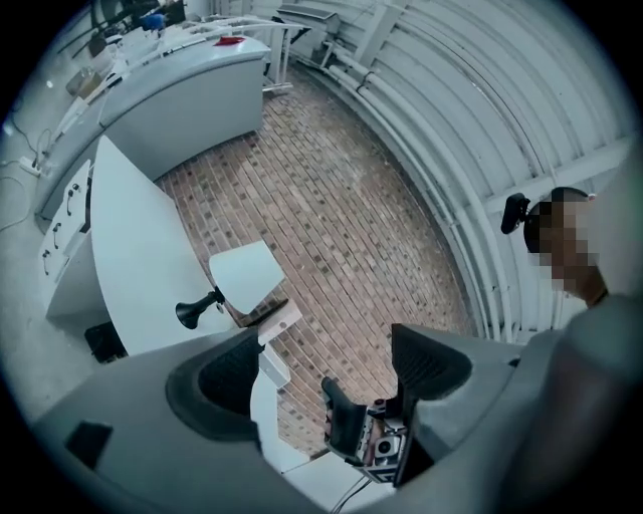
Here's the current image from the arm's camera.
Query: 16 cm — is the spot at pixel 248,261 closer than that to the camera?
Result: No.
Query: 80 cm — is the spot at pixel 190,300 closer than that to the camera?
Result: Yes.
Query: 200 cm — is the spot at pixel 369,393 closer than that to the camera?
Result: Yes.
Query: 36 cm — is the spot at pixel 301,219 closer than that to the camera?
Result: No.
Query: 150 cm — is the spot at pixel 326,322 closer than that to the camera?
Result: Yes.
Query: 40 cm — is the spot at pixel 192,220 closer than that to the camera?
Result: No.
